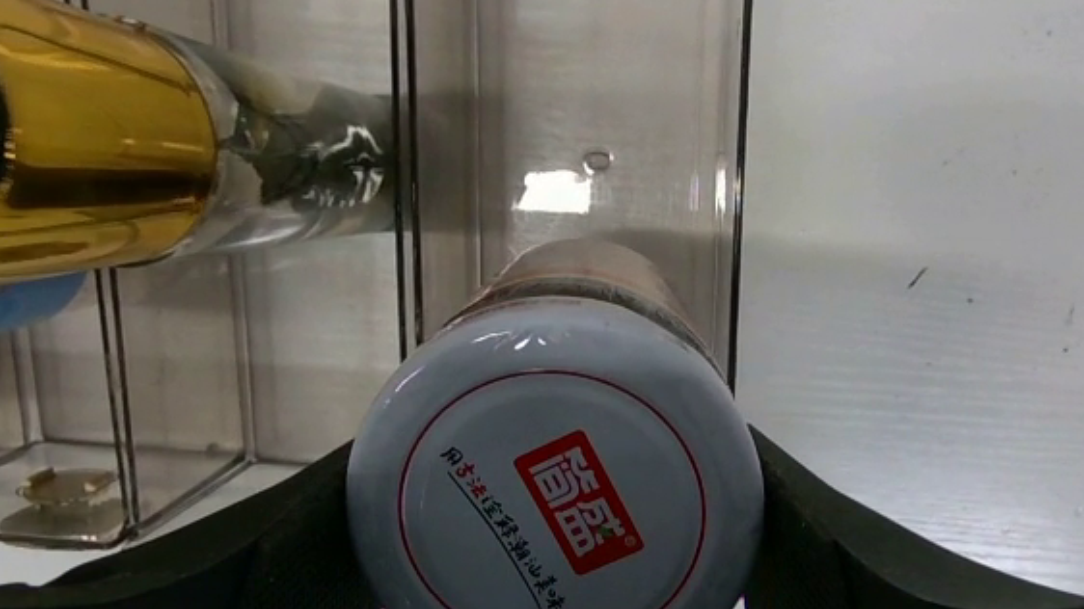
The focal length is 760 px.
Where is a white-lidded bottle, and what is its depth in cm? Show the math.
Pixel: (554, 482)
Edge pixels: (378, 597), (723, 381)
Size in pixels = sqrt((723 - 378)^2 + (597 - 381)^2) = 407 px
Actual size ≈ 6.1 cm
Distance = focal length * actual size / size in pixels = 760 * 6.1 / 407 = 11.4 cm
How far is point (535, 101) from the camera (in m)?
0.229
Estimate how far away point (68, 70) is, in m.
0.095
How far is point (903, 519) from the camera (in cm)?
24.3
